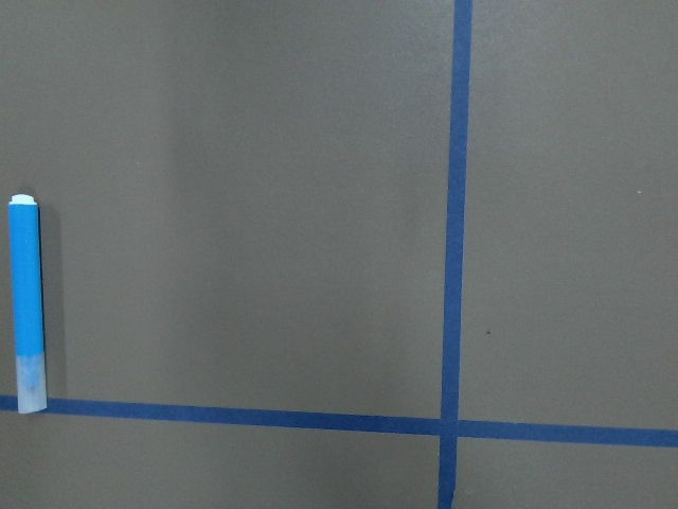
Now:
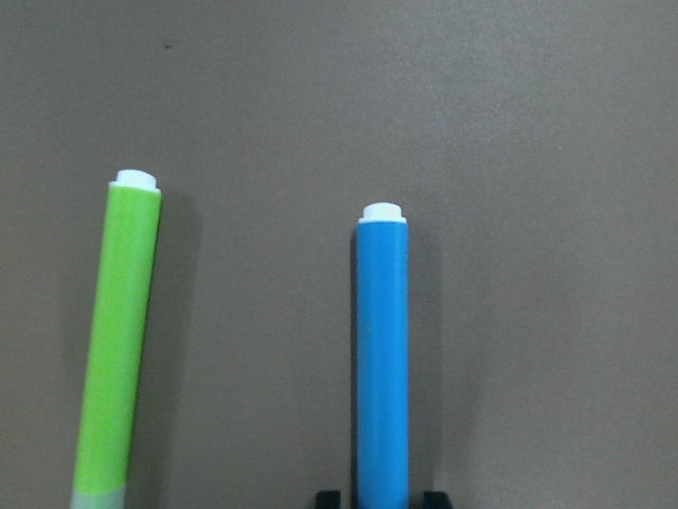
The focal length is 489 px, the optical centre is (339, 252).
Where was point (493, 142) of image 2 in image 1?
[98, 159]
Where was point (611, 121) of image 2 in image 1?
[158, 147]
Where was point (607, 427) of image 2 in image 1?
[154, 308]
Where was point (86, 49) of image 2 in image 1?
out of view
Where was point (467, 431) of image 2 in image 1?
[86, 308]
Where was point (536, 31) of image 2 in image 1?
[120, 98]
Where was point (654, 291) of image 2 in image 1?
[179, 237]
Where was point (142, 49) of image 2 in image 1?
out of view
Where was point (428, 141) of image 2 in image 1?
[66, 159]
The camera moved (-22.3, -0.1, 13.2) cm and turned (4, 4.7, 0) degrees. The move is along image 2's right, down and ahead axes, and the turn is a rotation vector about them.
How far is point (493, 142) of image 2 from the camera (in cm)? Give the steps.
Match in image 1: (98, 159)
Lens distortion: small
Without the rotation = (98, 159) rotated by (-4, -4.7, 0) degrees = (49, 191)
Shift in x = 49 - 493 = -444 px
Pixels from centre = 49 - 339 = -290 px
Depth = (focal length * move right - pixels from centre * move ahead) / shift = (489 * (-22.3) - (-290) * 13.2) / (-444) = (-10904.7 - (-3828)) / (-444) = -7076.7 / (-444) = 15.9 cm
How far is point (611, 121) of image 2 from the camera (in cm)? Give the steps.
Match in image 1: (158, 147)
Lens distortion: small
Without the rotation = (158, 147) rotated by (-4, -4.7, 0) degrees = (114, 179)
Shift in x = 114 - 611 = -497 px
Pixels from centre = 114 - 339 = -225 px
Depth = (focal length * move right - pixels from centre * move ahead) / shift = (489 * (-22.3) - (-225) * 13.2) / (-497) = (-10904.7 - (-2970)) / (-497) = -7934.7 / (-497) = 16.0 cm
